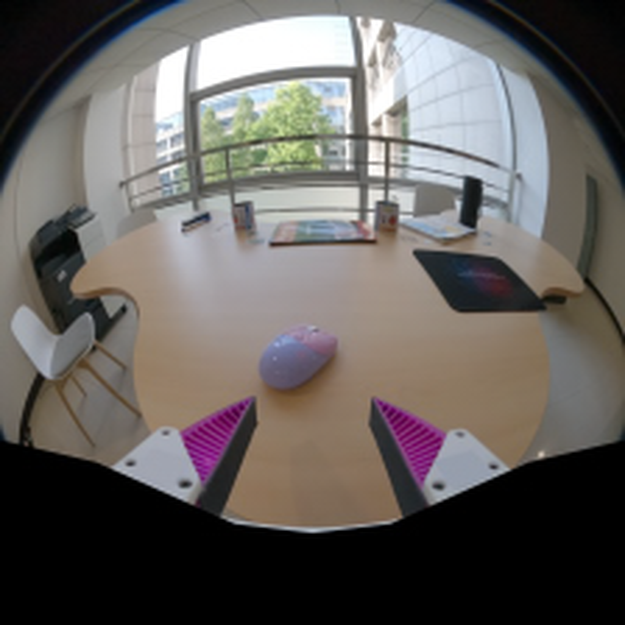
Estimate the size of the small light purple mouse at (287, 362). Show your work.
Real size: about 8.1 cm
Opposite edges: (268, 382), (319, 331)
Size in pixels = sqrt((319 - 268)^2 + (382 - 331)^2) = 72 px
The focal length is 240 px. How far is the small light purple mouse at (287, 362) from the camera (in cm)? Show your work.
Distance from the camera = focal length * real size / size in pixels = 240 * 8.1 / 72 = 27.0 cm
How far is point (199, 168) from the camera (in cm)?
181.0
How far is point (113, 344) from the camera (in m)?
1.463
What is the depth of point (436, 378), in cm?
25.5
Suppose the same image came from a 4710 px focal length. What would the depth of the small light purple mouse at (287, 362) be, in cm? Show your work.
Distance from the camera = focal length * real size / size in pixels = 4710 * 8.1 / 72 = 529.9 cm
